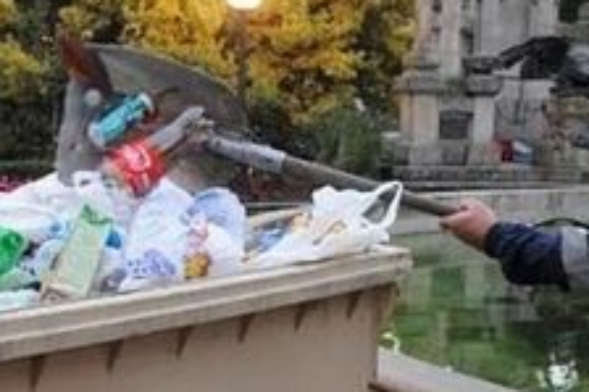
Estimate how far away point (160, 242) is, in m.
2.305
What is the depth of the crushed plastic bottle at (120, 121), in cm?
277.5
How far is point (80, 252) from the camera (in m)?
2.148
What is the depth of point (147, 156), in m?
2.588
